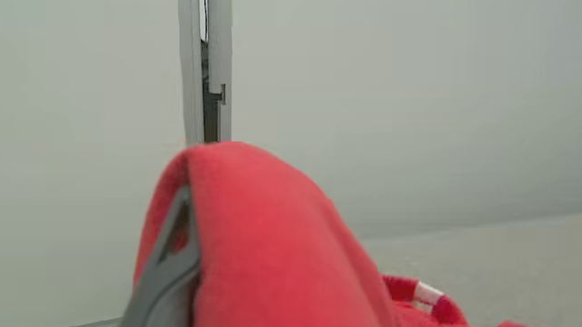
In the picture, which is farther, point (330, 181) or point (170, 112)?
point (330, 181)

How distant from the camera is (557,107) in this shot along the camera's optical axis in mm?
929

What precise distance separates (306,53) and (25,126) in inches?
17.09

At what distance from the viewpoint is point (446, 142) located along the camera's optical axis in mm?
869

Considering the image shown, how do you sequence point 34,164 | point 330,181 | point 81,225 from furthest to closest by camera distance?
point 330,181 > point 81,225 > point 34,164

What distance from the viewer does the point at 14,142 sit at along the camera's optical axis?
0.582m

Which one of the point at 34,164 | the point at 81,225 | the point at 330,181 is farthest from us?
the point at 330,181

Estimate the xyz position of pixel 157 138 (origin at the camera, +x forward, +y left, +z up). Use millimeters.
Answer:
(664, 208, 39)

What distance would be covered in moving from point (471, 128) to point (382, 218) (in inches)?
9.11

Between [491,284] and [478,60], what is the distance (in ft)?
1.539

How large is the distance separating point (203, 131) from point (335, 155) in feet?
0.791

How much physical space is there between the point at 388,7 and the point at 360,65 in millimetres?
94

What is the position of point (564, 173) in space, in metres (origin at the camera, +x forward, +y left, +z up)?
(1.017, -0.568, -0.022)

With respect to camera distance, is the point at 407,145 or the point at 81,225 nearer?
the point at 81,225

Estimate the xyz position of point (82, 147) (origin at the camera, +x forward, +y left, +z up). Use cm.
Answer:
(62.3, 31.3, 2.5)

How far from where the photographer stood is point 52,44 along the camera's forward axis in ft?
1.826

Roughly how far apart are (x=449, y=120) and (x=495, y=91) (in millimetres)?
99

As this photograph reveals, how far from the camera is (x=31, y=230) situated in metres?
0.639

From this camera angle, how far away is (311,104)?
73.8 centimetres

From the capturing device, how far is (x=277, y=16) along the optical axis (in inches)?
26.02

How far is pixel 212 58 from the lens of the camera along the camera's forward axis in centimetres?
65.2

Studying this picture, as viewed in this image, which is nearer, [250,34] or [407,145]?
[250,34]

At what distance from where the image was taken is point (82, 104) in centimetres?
60.1
